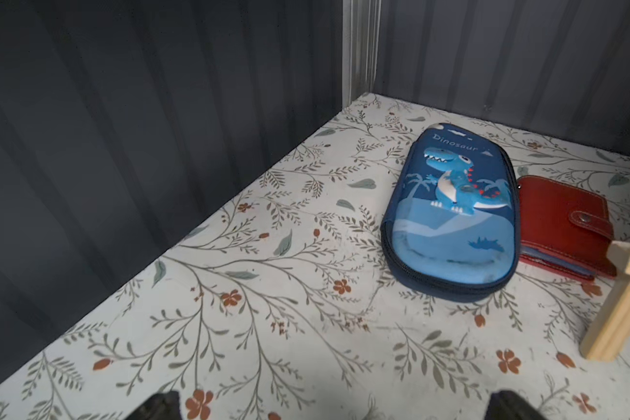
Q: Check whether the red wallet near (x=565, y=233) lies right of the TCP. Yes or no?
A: Yes
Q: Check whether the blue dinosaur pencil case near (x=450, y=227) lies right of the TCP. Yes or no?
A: Yes
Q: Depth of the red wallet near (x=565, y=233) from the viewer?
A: Around 28.2 cm
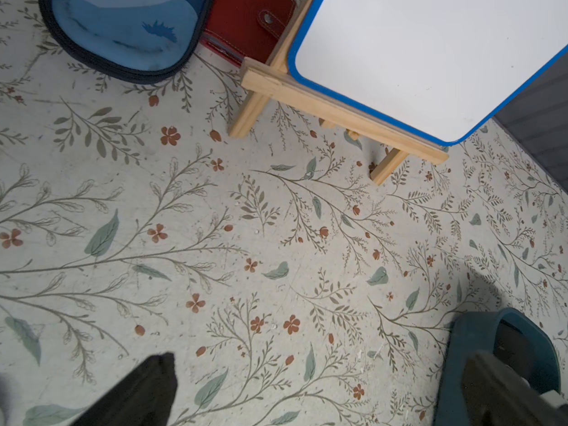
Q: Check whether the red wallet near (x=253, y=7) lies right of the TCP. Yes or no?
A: No
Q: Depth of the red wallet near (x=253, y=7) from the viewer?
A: Around 31.4 cm
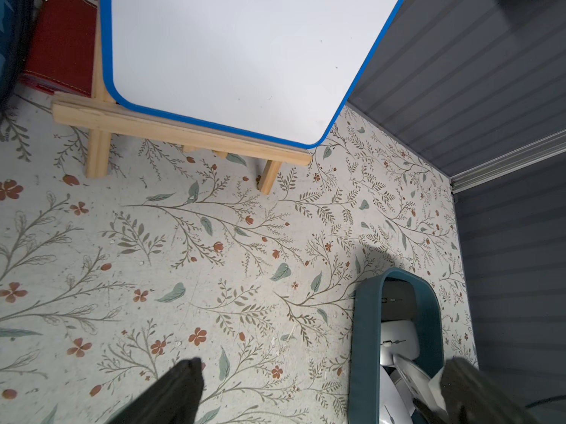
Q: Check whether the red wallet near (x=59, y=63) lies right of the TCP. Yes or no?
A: No
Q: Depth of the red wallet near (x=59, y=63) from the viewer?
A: Around 23.7 cm
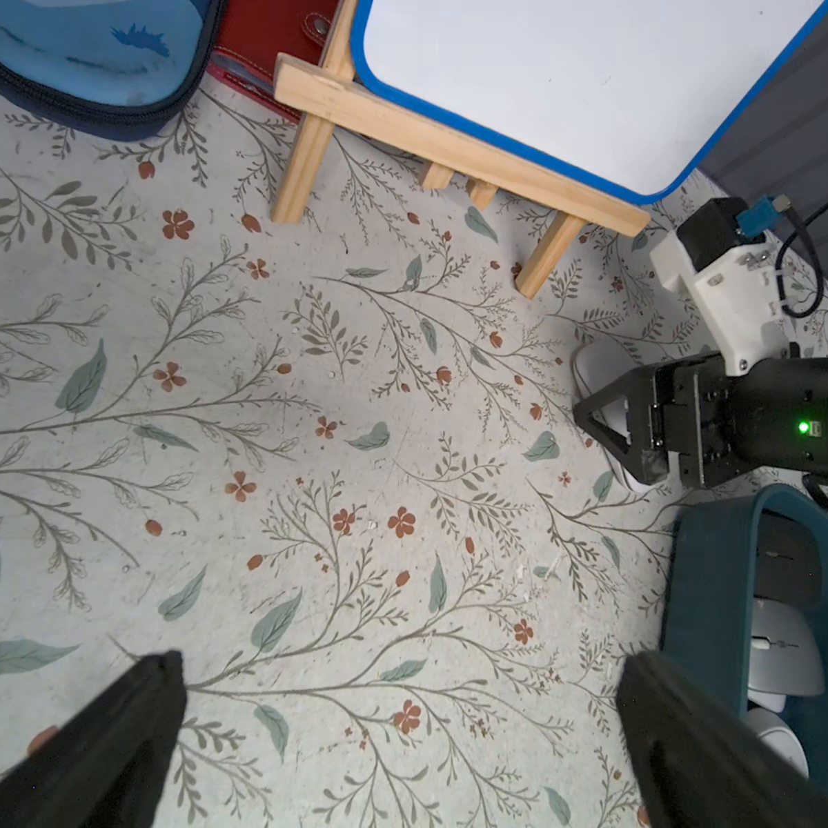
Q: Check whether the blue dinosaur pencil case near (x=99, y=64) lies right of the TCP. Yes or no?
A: No
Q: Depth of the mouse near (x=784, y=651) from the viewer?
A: Around 31.1 cm
